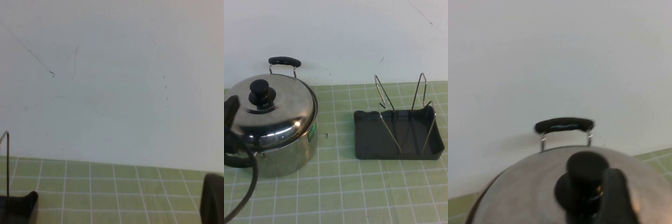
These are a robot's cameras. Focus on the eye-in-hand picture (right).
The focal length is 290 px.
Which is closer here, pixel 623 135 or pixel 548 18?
pixel 548 18

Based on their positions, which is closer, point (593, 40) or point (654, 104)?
point (593, 40)

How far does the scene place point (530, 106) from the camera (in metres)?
0.448

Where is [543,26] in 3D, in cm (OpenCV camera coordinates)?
(-2.1, -11.3, 37.9)

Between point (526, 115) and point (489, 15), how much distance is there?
0.532 feet

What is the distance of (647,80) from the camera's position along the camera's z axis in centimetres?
49.2

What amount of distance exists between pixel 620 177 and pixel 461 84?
33.6cm

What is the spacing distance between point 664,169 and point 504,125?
336 millimetres

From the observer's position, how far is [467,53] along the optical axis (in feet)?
1.214

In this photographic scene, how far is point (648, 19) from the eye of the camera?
0.421m

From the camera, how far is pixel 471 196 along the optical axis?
0.524 m

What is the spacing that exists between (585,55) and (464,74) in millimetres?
173

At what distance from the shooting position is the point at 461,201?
0.514 meters

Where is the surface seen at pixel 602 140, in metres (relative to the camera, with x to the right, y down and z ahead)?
(0.080, 0.053, 0.540)

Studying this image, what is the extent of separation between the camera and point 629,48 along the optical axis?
1.451ft

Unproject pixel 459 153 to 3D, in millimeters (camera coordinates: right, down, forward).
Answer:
(-162, 67, 464)

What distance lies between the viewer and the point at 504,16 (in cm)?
35.8

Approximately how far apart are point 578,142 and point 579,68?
0.501 ft

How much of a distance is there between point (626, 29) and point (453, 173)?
1.181 ft

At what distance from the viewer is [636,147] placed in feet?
1.916

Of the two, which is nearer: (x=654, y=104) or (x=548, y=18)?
(x=548, y=18)
